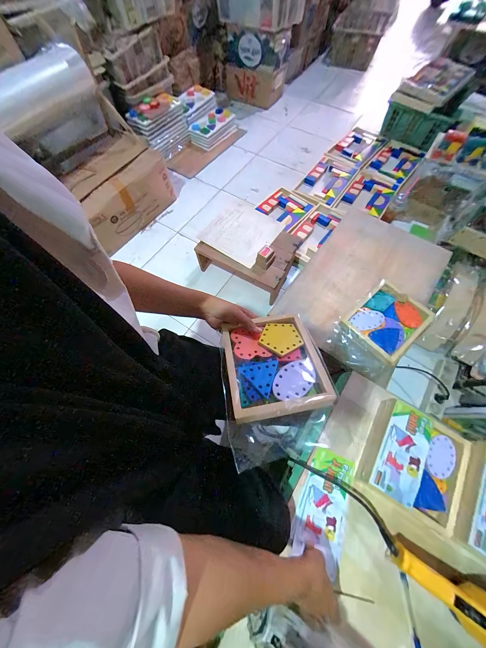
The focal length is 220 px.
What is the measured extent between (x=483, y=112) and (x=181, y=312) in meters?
1.685

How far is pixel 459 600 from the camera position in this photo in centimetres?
34.9

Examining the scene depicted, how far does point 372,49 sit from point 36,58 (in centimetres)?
218.5

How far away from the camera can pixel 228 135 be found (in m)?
1.501

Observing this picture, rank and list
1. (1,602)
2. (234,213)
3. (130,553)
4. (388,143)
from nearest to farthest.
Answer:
(1,602) < (130,553) < (234,213) < (388,143)

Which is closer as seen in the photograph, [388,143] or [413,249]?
[413,249]

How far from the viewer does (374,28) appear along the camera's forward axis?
4.772ft

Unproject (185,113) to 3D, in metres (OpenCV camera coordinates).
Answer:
(-0.363, -1.320, 1.371)

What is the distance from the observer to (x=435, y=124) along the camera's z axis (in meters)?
1.262

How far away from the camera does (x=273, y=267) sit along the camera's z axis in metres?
0.906

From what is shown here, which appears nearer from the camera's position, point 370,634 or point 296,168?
point 370,634

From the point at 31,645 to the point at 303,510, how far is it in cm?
45.4

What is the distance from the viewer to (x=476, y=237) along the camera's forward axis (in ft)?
2.822

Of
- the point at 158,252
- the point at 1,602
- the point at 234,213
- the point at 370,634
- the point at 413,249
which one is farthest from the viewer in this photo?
the point at 158,252

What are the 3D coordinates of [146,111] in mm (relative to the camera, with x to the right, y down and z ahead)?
(-555, -1220, 1257)

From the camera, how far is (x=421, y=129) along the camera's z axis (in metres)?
1.303

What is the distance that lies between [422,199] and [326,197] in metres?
0.513

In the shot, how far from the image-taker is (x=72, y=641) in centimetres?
14.5

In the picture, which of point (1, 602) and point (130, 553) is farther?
point (130, 553)

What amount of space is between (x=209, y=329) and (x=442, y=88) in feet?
5.510

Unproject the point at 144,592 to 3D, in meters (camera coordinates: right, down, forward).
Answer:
(-0.087, 0.238, 0.194)

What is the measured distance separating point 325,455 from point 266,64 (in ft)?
7.289

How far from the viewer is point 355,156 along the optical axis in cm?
141.5
